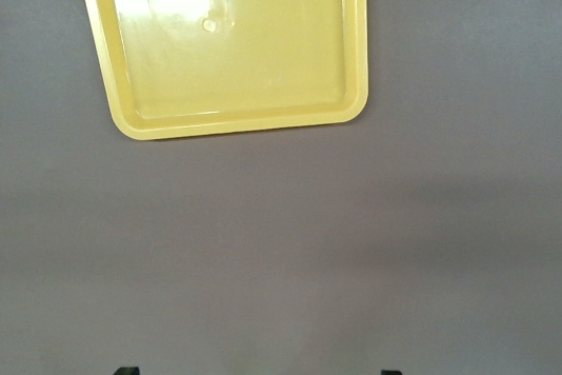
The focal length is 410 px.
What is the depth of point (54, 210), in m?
0.601
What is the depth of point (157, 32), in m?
0.518
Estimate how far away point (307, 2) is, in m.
0.508
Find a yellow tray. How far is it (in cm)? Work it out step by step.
Pixel: (207, 54)
Edges: (99, 57), (366, 57)
Apparent span = 366 - 99 = 267 px
Actual span: about 33.4 cm
Distance from the camera = focal length * actual span / apparent span = 410 * 33.4 / 267 = 51.3 cm
